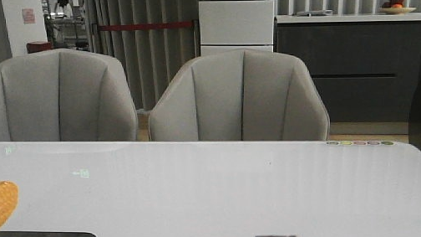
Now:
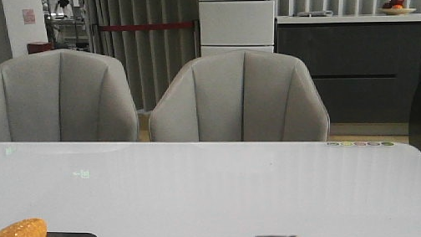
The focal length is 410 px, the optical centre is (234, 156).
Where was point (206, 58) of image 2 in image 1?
[206, 57]
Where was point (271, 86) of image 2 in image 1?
[271, 85]
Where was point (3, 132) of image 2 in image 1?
[2, 132]
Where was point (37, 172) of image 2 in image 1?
[36, 171]
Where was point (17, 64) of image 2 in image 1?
[17, 63]
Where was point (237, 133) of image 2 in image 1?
[237, 132]
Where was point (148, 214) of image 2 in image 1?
[147, 214]
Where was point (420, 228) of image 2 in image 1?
[420, 227]
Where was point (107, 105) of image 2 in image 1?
[106, 105]
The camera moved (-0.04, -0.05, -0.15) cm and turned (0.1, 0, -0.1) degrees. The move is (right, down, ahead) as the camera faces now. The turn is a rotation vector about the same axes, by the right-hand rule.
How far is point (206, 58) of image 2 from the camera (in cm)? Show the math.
Same point in image 1: (206, 57)
Lens distortion: small
Without the rotation = (206, 57) rotated by (-0.1, 0, 0.1) degrees = (206, 58)
Parallax in x = 206 − 206 = 0 px, too small to triangulate
Depth by eye ≈ 117.9 cm
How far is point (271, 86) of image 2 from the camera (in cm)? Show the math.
Same point in image 1: (271, 85)
Lens distortion: small
Without the rotation = (271, 85) rotated by (-0.1, 0, 0.1) degrees = (271, 86)
Parallax in x = 271 − 271 = 0 px, too small to triangulate
Depth by eye ≈ 112.5 cm
